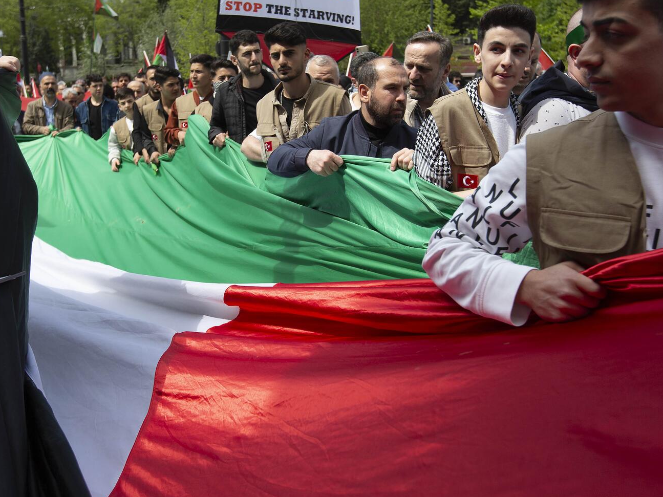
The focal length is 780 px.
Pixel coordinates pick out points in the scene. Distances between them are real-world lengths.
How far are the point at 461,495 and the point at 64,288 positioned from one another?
329cm

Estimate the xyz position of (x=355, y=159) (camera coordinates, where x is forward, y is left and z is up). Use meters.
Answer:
(4.08, -0.13, 0.46)

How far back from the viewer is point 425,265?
2118 mm

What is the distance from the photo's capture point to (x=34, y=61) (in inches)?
2601

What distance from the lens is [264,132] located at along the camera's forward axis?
18.2ft

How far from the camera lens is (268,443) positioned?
212 centimetres

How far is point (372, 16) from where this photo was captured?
46.0 m

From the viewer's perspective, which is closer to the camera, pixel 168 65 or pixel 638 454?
pixel 638 454

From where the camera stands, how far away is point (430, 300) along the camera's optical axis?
2.23 metres

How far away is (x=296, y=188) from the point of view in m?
4.31

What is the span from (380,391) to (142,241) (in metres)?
3.73

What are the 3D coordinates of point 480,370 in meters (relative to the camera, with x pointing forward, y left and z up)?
(1.90, -0.36, -0.30)

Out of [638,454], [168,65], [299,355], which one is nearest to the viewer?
[638,454]

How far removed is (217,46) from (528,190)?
11.5 m

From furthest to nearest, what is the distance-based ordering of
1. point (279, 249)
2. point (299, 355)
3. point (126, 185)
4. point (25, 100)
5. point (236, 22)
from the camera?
point (25, 100), point (236, 22), point (126, 185), point (279, 249), point (299, 355)

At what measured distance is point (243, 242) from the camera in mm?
4550

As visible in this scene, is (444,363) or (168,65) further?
(168,65)

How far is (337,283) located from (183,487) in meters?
0.84

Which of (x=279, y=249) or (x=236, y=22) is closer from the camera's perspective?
(x=279, y=249)

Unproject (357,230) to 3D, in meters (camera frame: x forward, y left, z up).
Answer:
(3.97, -0.13, 0.09)

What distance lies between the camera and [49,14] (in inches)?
2568

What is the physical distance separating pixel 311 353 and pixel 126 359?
94 centimetres

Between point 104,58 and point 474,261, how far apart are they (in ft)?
171
